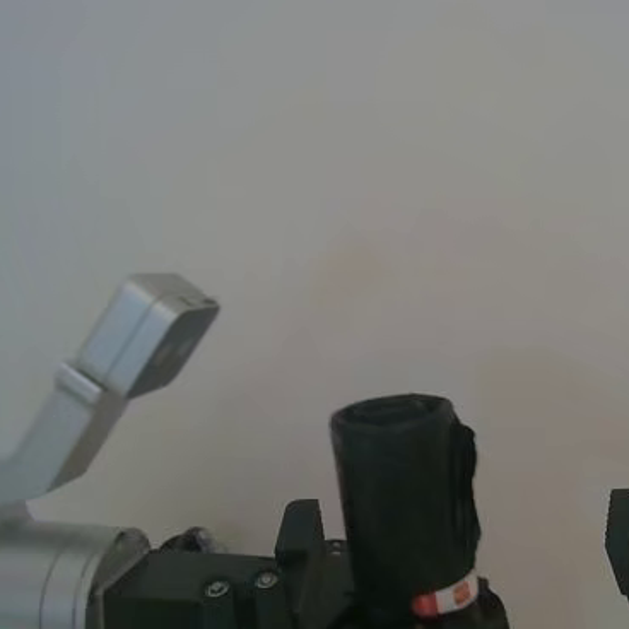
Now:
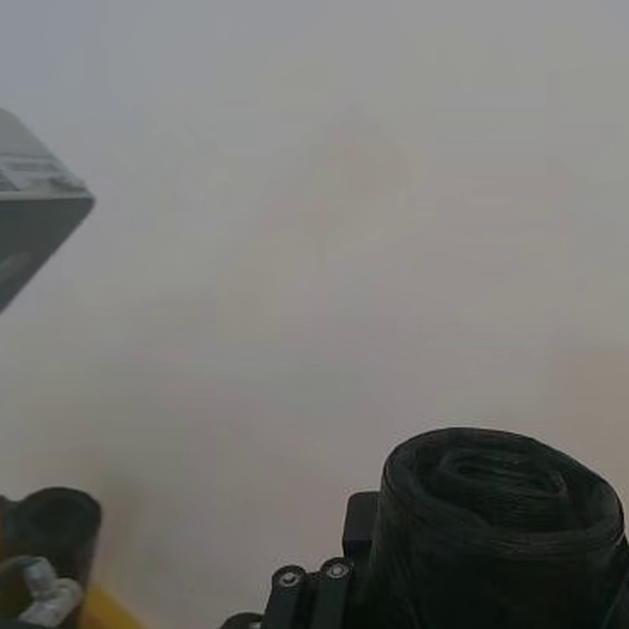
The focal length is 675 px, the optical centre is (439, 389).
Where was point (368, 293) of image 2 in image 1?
[374, 348]
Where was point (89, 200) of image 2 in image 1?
[217, 307]
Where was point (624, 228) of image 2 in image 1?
[524, 270]
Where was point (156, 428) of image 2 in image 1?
[242, 480]
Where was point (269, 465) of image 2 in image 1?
[328, 487]
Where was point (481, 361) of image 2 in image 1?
[456, 376]
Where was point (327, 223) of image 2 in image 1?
[339, 307]
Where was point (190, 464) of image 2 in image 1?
[271, 501]
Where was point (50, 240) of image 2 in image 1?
[202, 330]
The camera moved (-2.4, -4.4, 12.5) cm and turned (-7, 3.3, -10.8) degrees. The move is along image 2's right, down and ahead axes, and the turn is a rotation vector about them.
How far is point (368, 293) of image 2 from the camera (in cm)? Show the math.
Match in image 1: (374, 348)
Lens distortion: small
With the camera's turn undone = (374, 348) rotated by (7, -3.3, 10.8) degrees = (350, 249)
Shift in y = 249 - 293 = -44 px
Pixels from centre = 249 - 389 = -140 px
Depth = (focal length · move down - pixels from centre · move ahead) / shift = (675 · (-4.4) - (-140) · 12.5) / (-44) = (-2970 - (-1750)) / (-44) = -1220 / (-44) = 27.7 cm
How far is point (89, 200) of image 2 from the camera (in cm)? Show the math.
Match in image 1: (217, 307)
Lens distortion: small
With the camera's turn undone = (217, 307) rotated by (7, -3.3, 10.8) degrees = (195, 173)
Shift in x = 195 - 89 = 106 px
Pixels from centre = 195 - 439 = -244 px
Depth = (focal length · move right - pixels from centre · move ahead) / shift = (675 · (-2.4) - (-244) · 12.5) / 106 = (-1620 - (-3050)) / 106 = 1430 / 106 = 13.5 cm
